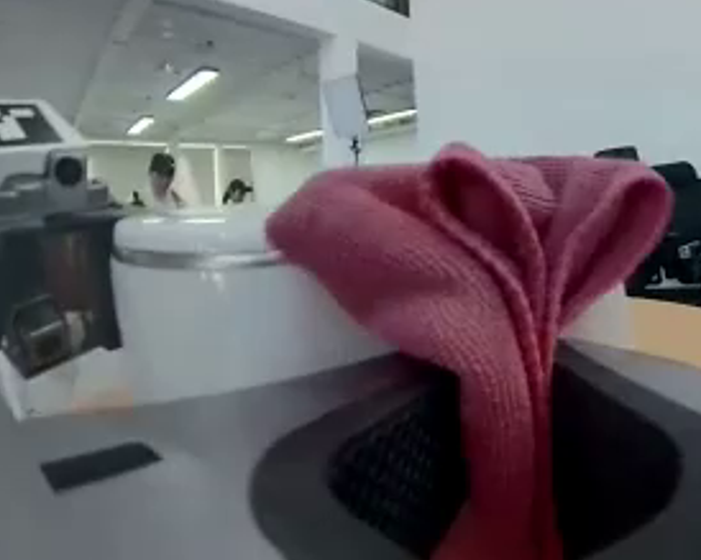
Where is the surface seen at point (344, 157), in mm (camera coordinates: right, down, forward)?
(-80, -916, 2970)

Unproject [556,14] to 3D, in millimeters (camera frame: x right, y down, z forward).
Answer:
(1459, -2004, 2181)

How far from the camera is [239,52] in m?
3.624

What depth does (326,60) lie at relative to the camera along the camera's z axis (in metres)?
2.975

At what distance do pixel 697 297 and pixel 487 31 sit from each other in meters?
2.651

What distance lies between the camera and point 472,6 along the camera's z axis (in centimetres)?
270.8

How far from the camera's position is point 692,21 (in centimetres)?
148.3

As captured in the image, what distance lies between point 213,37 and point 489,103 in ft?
8.476

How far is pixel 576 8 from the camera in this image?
2.047m

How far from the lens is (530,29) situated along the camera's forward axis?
2.372 m

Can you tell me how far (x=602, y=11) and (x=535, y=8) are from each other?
0.572 meters

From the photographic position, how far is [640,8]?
5.598ft

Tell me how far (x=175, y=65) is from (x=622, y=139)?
441.4cm

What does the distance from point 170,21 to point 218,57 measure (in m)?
0.878

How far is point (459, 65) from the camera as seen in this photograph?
2.950 m

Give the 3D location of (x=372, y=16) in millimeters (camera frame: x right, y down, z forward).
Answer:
(36, -2260, 2972)

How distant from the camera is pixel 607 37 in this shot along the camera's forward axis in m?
1.952
